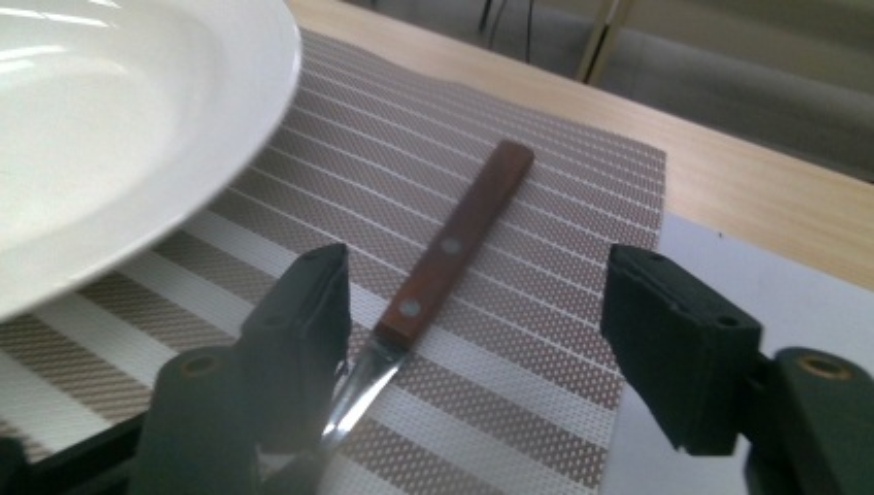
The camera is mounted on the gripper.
The brown wooden handle — how wide is it in reality? 14 mm
Given the white plate and the striped placemat, return the one closer to the camera. the striped placemat
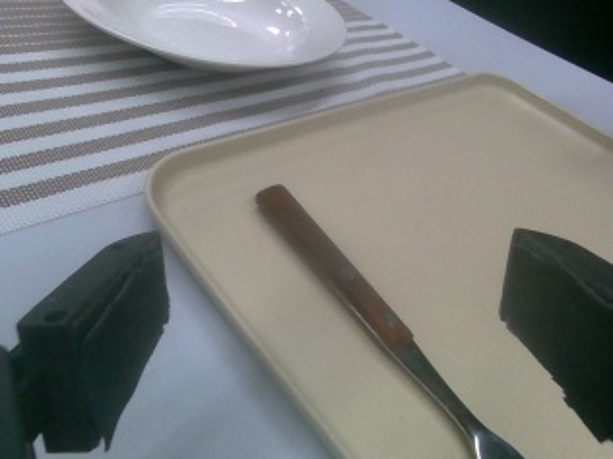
Given the white plate at (216, 31) and the striped placemat, return the one closer to the camera. the striped placemat
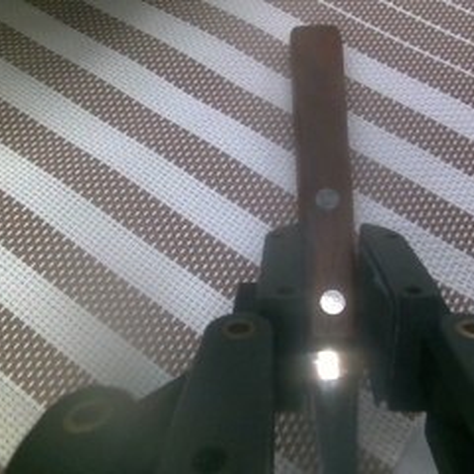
Given the striped placemat and the brown wooden handle, return the one closer to the camera. the brown wooden handle
